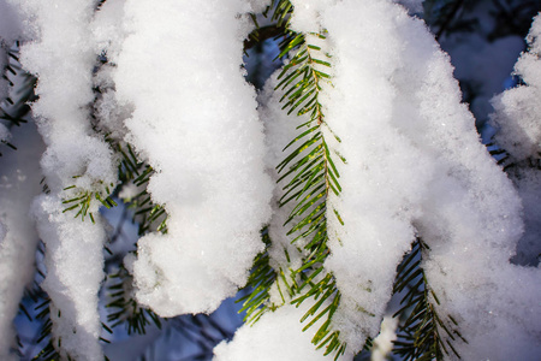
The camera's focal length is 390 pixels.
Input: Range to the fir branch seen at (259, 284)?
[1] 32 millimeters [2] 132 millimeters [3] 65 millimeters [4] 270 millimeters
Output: 4
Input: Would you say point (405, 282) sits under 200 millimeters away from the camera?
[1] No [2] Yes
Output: 1
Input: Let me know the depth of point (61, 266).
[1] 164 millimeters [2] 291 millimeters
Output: 2
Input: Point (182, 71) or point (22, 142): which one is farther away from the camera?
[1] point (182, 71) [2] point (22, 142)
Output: 2
